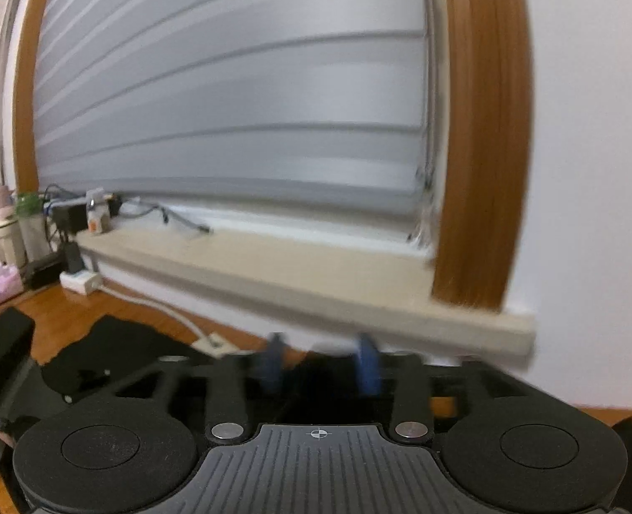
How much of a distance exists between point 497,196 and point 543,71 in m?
0.126

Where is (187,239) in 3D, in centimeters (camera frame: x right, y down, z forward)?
(-19.4, -2.7, 44.6)

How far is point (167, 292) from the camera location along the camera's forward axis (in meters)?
0.472

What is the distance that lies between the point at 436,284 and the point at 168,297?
0.413 metres

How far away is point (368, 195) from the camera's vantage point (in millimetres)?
351

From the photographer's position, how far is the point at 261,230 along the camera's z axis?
428 mm

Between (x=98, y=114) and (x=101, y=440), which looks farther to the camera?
(x=98, y=114)

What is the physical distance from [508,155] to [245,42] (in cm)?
34.7

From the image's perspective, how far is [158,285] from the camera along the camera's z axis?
475 mm

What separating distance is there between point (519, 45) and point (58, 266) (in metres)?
0.846

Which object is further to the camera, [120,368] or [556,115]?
[120,368]

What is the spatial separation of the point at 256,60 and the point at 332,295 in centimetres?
30.7

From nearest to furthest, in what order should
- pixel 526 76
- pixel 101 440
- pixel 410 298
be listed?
pixel 101 440, pixel 526 76, pixel 410 298

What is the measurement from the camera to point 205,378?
7.6 centimetres

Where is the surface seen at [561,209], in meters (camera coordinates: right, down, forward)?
(0.212, -0.044, 0.210)

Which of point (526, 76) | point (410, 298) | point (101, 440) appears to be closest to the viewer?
point (101, 440)

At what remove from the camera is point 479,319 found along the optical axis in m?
0.252

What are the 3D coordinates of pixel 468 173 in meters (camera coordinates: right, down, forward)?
(0.127, -0.070, 0.234)

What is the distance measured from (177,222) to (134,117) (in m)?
0.232

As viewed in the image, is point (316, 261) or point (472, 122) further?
point (316, 261)

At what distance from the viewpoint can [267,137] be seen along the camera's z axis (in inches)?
14.56

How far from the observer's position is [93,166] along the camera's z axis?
58.1cm

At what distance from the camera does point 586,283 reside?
0.213m
